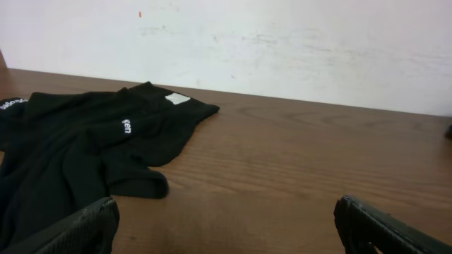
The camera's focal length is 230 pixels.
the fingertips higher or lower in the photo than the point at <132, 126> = lower
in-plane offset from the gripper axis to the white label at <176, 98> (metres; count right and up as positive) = (-0.114, -0.094)
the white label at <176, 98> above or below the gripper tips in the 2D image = above
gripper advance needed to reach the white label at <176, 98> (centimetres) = 41.4
